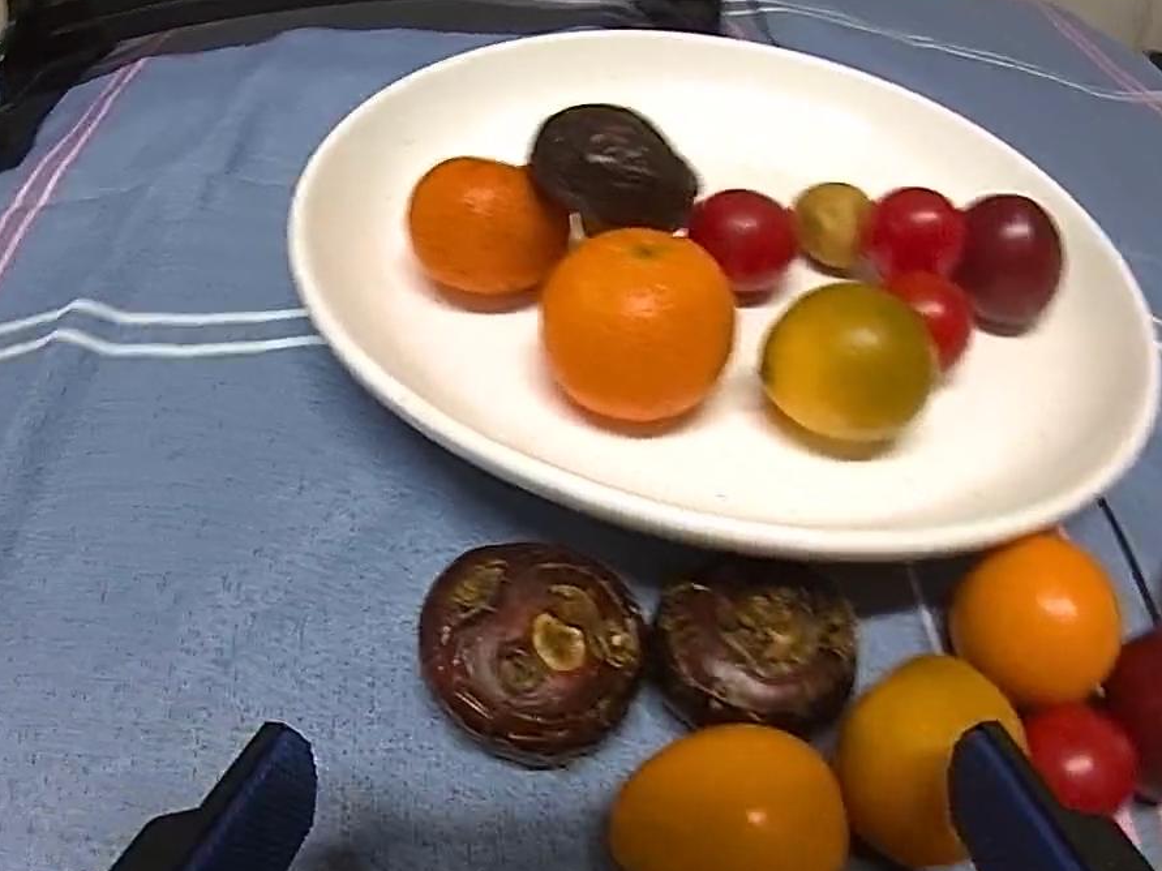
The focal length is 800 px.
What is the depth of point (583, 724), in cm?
13.5
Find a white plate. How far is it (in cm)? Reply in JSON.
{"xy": [1036, 423], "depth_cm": 20.2}
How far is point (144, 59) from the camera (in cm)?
31.2
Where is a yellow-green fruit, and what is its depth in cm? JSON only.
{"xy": [848, 363], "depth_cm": 16.9}
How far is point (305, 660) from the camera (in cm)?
15.0
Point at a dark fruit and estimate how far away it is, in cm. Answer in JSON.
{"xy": [1007, 269], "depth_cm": 21.0}
